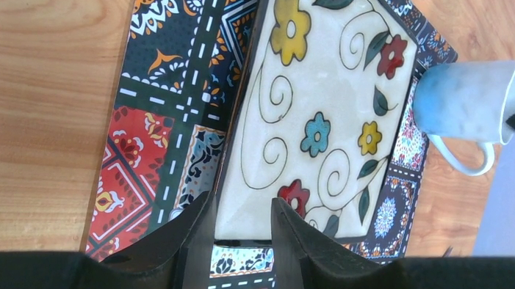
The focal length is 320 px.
Tell me the along-axis distance from the gripper's tips to the placemat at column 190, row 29.
About 89 mm.
For the placemat, what's the left/right correction for the gripper?
Left by 30 mm.
